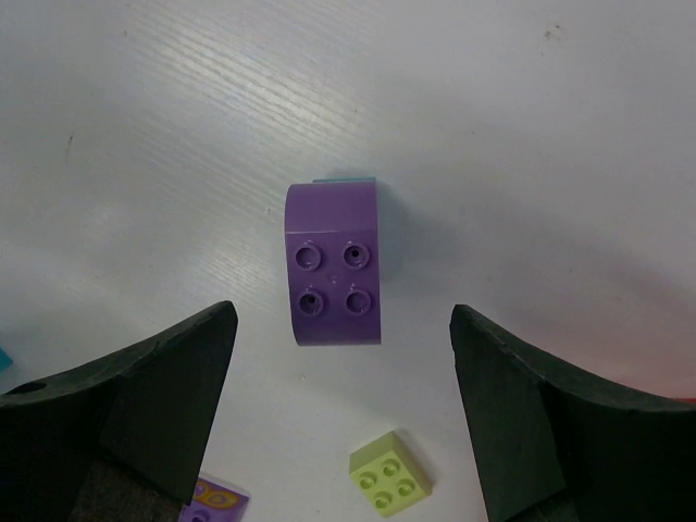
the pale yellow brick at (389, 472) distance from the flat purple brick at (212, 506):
4.5 in
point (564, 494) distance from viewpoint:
2.7 in
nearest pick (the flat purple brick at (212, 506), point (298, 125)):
point (298, 125)
